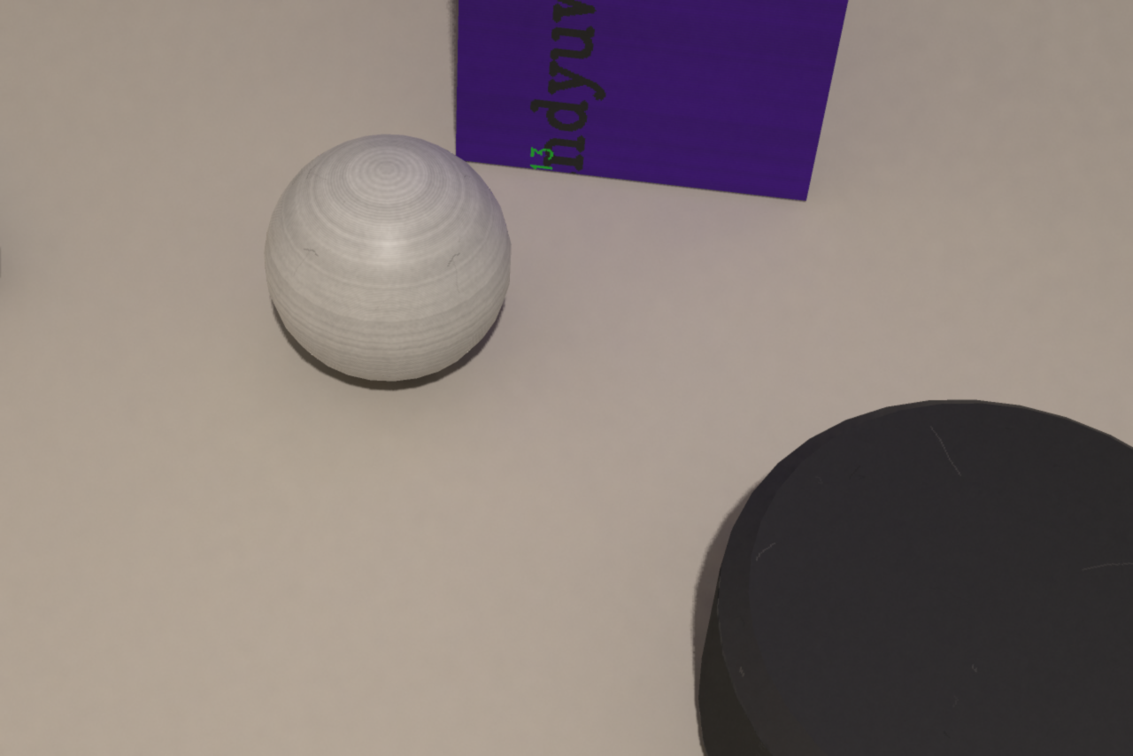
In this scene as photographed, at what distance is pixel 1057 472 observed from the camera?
1.015 ft

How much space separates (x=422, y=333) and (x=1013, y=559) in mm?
103

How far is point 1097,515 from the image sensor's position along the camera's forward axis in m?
0.305

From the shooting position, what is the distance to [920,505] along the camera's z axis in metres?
0.304

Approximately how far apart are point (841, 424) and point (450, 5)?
0.154 metres

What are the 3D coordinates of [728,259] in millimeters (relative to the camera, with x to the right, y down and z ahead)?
(31, -23, 383)

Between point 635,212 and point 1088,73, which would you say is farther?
point 1088,73

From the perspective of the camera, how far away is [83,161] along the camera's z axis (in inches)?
15.35

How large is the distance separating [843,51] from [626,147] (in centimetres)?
6.4

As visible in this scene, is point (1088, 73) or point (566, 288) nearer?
point (566, 288)

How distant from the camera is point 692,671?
32.4 centimetres

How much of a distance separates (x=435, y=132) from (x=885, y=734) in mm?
172

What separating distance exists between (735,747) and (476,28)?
146 mm

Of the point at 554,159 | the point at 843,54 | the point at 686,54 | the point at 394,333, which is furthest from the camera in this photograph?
the point at 843,54

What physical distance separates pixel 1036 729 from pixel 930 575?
0.028 meters

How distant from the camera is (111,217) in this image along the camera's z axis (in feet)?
1.249

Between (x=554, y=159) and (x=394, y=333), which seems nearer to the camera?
(x=394, y=333)

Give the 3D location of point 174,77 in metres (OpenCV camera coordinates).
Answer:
(-0.079, -0.061, 0.406)

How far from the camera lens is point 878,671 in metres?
0.285

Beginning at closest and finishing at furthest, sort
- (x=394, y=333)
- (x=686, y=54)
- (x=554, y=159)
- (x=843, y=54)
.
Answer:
(x=394, y=333), (x=686, y=54), (x=554, y=159), (x=843, y=54)

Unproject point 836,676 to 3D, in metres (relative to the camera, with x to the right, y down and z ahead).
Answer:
(0.038, 0.042, 0.284)

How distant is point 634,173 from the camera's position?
0.392 meters

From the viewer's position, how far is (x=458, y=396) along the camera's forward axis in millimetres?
358
